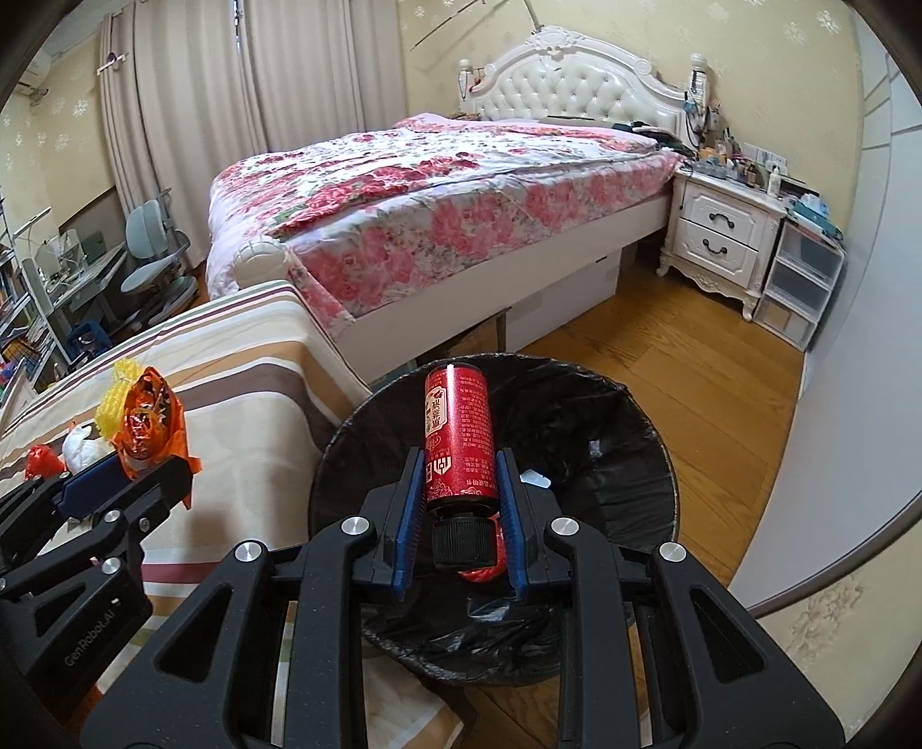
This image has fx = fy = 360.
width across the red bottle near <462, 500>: 2.2 centimetres
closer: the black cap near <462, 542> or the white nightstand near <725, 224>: the black cap
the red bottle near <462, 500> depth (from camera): 10.1 centimetres
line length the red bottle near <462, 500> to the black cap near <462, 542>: 1.3 centimetres
